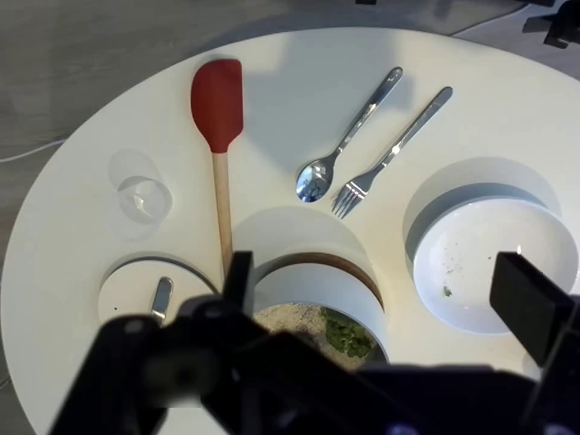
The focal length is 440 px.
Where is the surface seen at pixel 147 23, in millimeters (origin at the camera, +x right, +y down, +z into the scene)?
(-397, -539, 1231)

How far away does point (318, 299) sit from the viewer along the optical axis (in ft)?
1.582

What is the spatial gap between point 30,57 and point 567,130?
1405mm

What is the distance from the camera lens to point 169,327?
0.385 feet

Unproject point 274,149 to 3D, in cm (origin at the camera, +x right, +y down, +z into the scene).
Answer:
(-1.9, -8.4, 54.8)

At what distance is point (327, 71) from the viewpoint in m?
0.501

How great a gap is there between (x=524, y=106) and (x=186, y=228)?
44.0cm

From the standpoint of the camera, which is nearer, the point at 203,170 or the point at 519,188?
the point at 519,188

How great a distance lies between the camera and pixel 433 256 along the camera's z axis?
55.9 cm

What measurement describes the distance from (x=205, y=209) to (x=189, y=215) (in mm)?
27

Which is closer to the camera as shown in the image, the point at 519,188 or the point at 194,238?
the point at 519,188

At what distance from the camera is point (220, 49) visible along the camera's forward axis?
1.662 ft

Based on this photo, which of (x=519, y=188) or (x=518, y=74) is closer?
(x=518, y=74)

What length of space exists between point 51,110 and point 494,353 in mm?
1370

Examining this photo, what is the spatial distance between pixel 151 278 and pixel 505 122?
501 mm

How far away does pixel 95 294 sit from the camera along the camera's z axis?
683 mm

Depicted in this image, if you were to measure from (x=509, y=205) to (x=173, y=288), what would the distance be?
17.88 inches

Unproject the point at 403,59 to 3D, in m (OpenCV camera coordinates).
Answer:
(0.124, -0.172, 0.485)

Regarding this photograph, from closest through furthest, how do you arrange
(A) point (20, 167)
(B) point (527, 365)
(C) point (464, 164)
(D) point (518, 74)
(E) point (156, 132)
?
(D) point (518, 74)
(C) point (464, 164)
(E) point (156, 132)
(B) point (527, 365)
(A) point (20, 167)

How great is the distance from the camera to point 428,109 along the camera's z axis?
500mm

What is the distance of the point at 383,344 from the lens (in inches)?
19.49

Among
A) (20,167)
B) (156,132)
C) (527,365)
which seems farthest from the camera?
(20,167)

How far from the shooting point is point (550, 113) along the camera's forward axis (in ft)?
1.593
